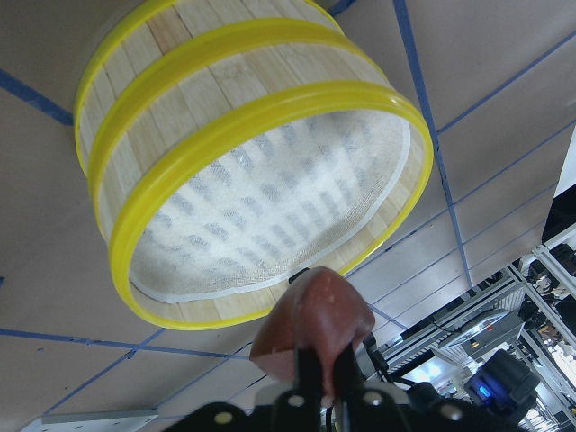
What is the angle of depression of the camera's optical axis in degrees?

31

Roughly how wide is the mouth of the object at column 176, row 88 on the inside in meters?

0.213

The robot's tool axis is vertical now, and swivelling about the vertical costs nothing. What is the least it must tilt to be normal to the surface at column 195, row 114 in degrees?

86

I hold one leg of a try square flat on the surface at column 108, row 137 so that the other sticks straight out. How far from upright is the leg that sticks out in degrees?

89

